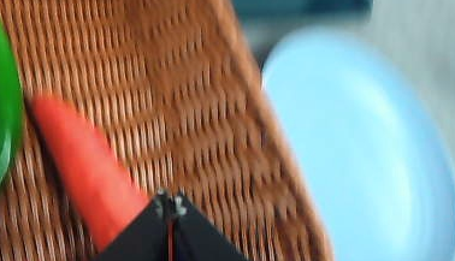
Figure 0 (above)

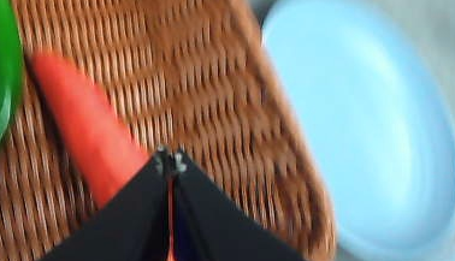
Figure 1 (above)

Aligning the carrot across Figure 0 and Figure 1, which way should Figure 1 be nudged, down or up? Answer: Down.
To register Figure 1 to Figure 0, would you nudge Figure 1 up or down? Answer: Down.
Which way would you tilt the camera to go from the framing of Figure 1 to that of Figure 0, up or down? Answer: Up.
